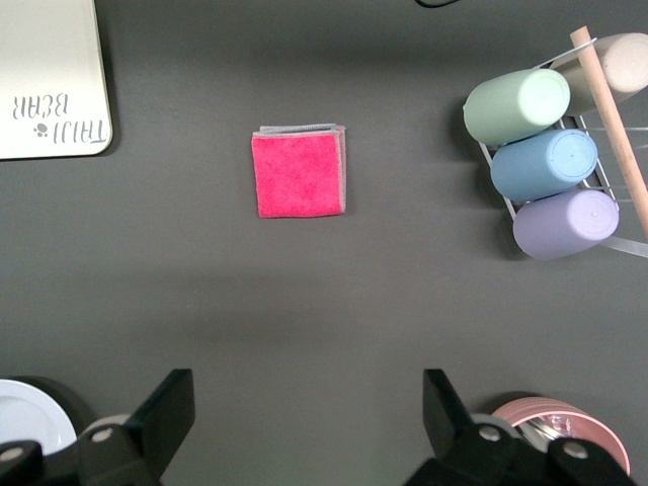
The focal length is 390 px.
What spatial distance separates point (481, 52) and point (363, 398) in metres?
0.515

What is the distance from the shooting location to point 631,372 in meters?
0.570

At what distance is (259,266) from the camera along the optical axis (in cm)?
57.1

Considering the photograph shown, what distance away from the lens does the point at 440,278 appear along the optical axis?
560 millimetres

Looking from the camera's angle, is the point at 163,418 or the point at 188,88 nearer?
the point at 163,418

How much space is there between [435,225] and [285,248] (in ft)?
0.707

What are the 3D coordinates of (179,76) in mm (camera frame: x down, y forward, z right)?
(-229, 530, -202)

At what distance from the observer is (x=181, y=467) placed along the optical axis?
637 mm

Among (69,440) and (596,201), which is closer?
(596,201)

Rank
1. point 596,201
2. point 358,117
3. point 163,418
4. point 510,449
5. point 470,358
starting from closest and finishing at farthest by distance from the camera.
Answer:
1. point 510,449
2. point 163,418
3. point 596,201
4. point 358,117
5. point 470,358

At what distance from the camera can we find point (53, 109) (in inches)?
21.47

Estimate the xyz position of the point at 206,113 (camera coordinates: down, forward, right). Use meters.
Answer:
(-0.179, 0.537, -0.167)

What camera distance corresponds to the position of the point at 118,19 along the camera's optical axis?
522 millimetres

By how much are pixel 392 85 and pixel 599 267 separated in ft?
1.265

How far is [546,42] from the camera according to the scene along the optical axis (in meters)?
0.499

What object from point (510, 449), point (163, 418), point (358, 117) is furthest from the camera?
point (358, 117)

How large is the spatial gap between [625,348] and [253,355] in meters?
0.547

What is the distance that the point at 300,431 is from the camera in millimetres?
614

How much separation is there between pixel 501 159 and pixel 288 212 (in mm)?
278

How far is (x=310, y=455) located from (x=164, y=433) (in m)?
0.566

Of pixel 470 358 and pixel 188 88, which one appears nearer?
pixel 188 88

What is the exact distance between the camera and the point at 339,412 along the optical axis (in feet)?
1.985

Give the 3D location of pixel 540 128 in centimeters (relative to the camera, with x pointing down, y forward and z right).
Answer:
(-11.3, 37.8, 20.7)
